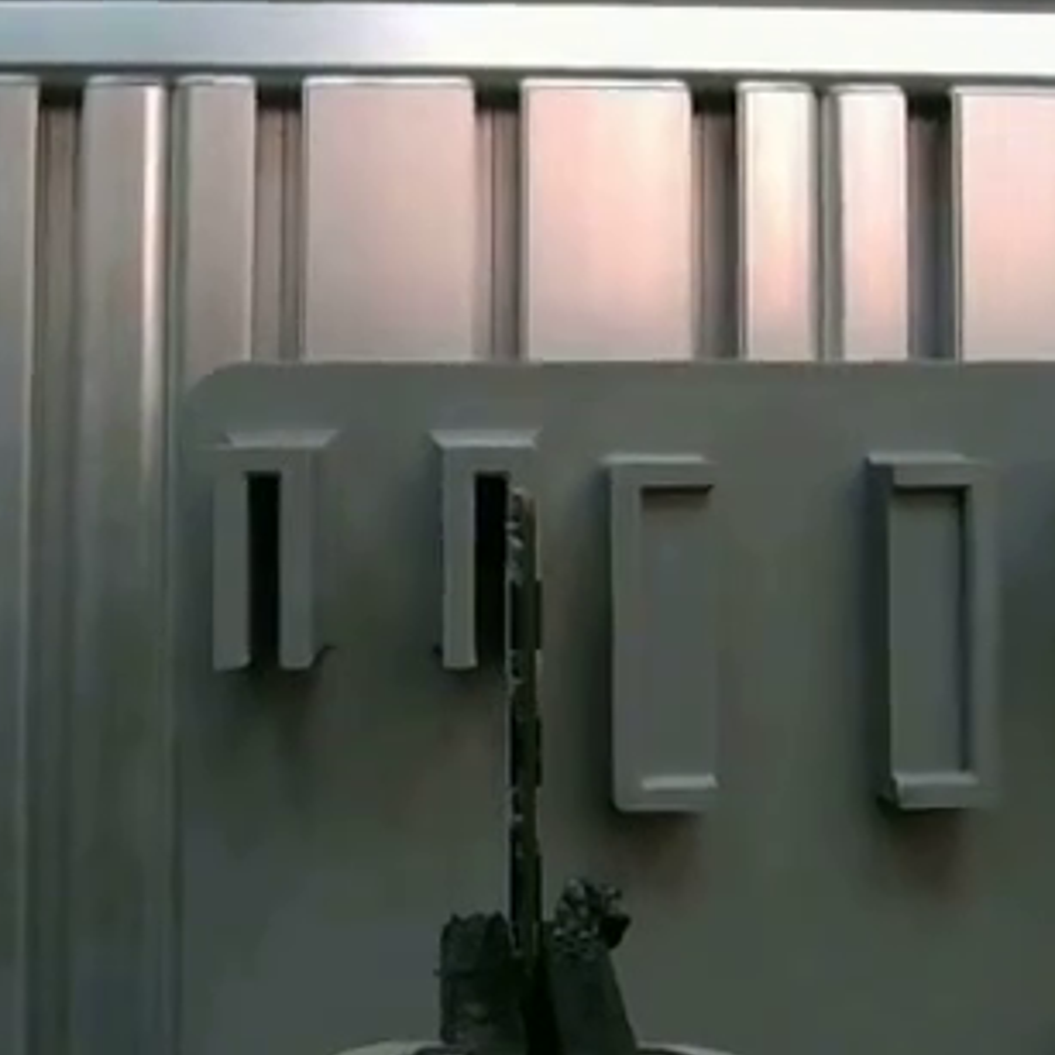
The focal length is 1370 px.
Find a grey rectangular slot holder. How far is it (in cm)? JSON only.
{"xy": [933, 510], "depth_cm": 23.0}
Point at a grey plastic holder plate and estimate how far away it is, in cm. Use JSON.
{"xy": [888, 802], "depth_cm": 23.7}
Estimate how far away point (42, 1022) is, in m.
0.24
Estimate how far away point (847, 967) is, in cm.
23.6
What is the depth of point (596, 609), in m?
0.24
